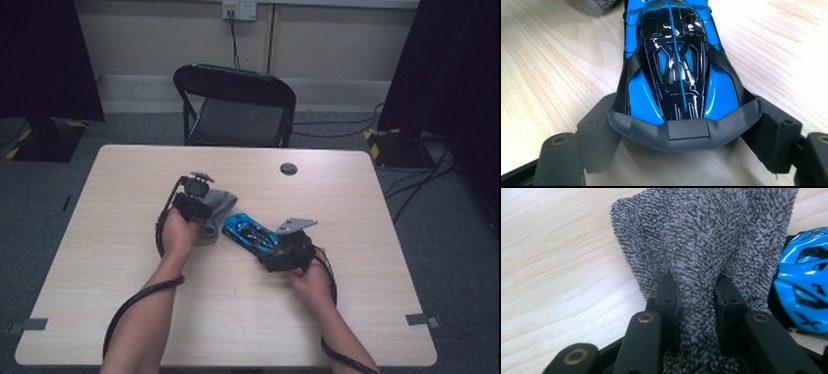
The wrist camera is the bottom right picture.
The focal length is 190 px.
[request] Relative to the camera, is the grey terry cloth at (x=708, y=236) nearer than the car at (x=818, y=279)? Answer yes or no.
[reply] yes
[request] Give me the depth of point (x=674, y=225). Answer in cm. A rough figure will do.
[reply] 9 cm
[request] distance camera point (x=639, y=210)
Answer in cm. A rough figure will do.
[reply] 10 cm
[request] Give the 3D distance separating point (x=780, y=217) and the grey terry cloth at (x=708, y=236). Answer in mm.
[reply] 38 mm
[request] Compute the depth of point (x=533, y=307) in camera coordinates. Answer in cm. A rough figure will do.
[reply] 14 cm
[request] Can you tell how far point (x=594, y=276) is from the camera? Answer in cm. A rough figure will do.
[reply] 14 cm
